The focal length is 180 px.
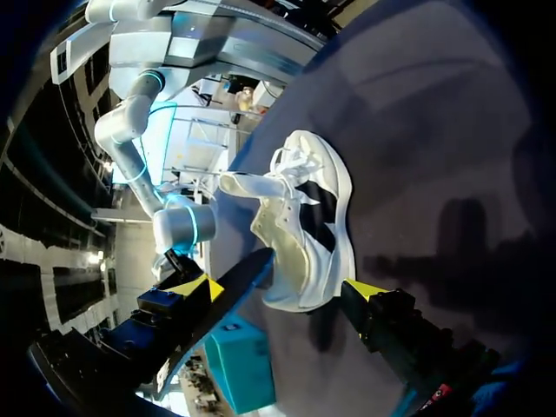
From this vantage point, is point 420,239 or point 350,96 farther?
point 350,96

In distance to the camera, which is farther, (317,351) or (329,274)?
(317,351)

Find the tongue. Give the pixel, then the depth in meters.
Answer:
(248,184), 0.198 meters

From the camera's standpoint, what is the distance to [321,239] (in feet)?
0.715

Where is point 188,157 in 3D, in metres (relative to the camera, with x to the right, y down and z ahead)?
(-1.881, -1.181, 3.505)

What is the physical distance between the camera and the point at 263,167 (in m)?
0.499

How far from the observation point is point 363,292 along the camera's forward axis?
0.078 m

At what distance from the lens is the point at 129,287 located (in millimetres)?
4624

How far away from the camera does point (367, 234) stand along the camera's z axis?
22.6cm

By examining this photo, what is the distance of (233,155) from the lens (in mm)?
3044

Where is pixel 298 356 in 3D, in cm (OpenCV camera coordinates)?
(4.8, 31.4, 30.9)

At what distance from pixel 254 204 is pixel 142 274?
6.767 metres

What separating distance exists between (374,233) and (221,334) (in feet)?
1.557

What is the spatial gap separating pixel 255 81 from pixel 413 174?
8.675 feet

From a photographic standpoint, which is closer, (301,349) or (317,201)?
(317,201)

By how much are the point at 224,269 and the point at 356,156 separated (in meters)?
0.714

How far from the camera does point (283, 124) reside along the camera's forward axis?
42.6cm

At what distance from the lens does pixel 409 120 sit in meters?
0.167
